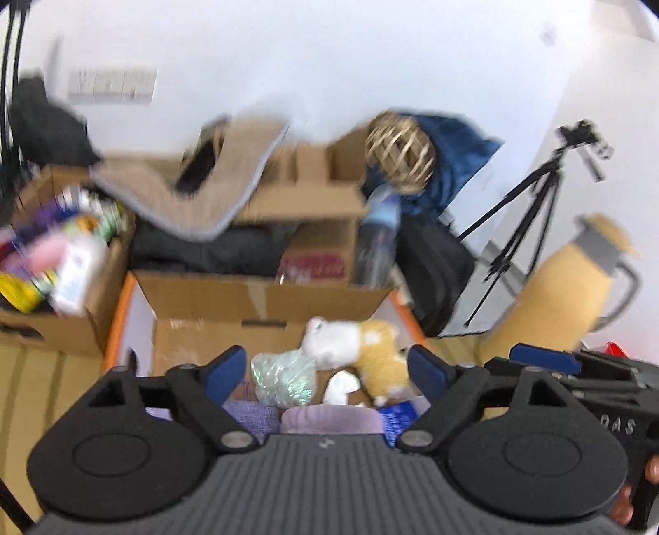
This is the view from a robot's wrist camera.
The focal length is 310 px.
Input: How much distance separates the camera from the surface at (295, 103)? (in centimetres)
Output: Maybe 71.3 centimetres.
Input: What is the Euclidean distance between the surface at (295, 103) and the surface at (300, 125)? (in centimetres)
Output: 6.4 centimetres
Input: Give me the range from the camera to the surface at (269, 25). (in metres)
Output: I'd say 0.554 metres.
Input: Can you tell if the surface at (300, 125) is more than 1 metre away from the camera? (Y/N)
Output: N
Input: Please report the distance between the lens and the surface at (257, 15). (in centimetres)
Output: Roughly 52.6 centimetres from the viewpoint.
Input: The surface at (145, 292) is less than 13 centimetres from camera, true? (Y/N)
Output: N
